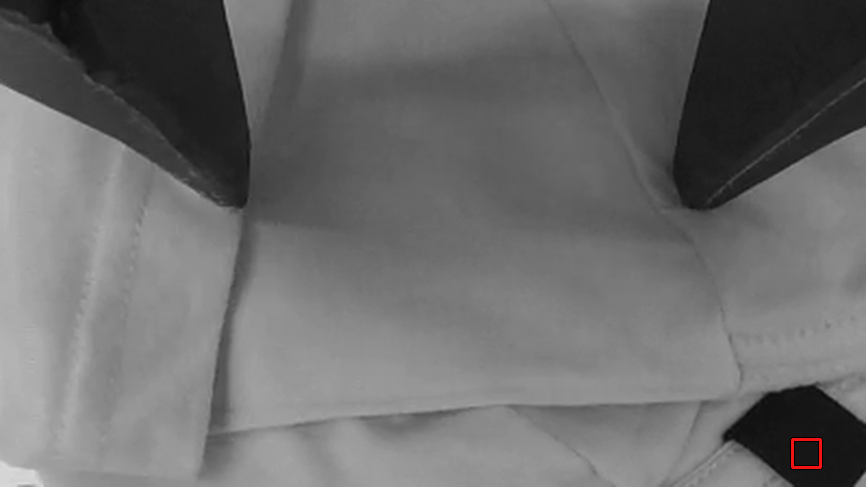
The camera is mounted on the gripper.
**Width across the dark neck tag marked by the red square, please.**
~0.8 inches

